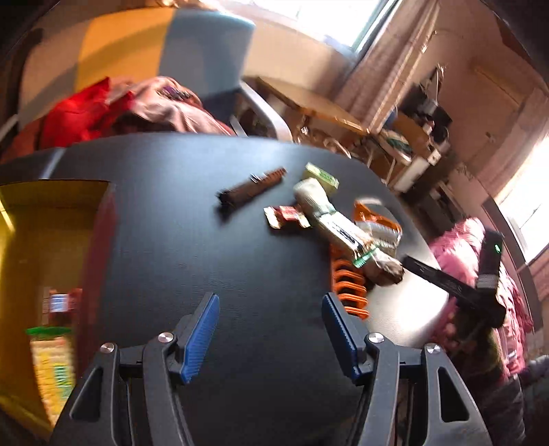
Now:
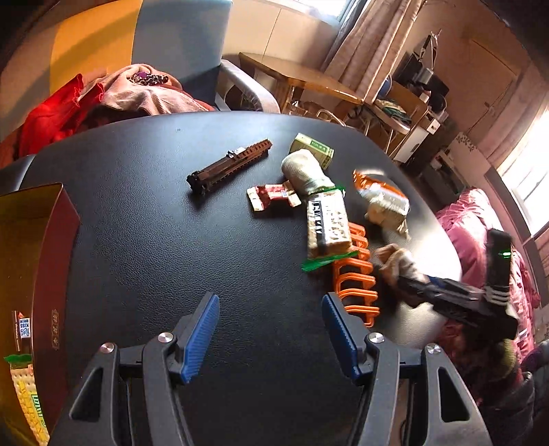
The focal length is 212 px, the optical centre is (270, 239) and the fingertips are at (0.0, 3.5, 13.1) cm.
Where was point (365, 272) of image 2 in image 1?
[358, 283]
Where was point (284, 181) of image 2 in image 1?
[296, 204]
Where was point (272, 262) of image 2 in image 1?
[283, 274]
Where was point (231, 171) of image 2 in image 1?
[253, 192]
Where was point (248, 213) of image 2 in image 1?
[265, 229]
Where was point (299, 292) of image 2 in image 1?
[304, 300]
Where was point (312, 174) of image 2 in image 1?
[319, 201]
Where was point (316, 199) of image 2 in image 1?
[323, 222]
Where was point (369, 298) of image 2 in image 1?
[361, 303]
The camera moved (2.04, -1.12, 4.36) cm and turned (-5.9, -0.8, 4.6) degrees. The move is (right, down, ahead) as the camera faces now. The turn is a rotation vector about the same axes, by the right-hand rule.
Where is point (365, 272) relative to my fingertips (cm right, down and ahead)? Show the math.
Same point in image 1: (358, 283)
Lens distortion: too large to triangulate
Estimated depth ~ 23.7 cm
Right of the camera ~ 11.7 cm
Down from the camera ~ 4.1 cm
Offset = (right, down, depth) - fingertips = (11.7, 4.1, 23.7) - (0.0, 3.5, 13.1) = (11.7, 0.6, 10.6) cm
Between the fingers? no
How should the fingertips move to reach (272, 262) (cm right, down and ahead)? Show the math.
Same point in image 1: (283, 274)
Lens distortion: too large to triangulate
Estimated depth ~ 22.4 cm
Right of the camera = (x - centre x) * depth / focal length = (272 - 270) * 22.4 / 212 = 0.2 cm
Down from the camera = (y - centre y) * depth / focal length = (262 - 239) * 22.4 / 212 = 2.4 cm
Offset = (right, down, depth) - fingertips = (0.2, 2.4, 22.4) - (0.0, 3.5, 13.1) = (0.2, -1.1, 9.3) cm
Between the fingers? no
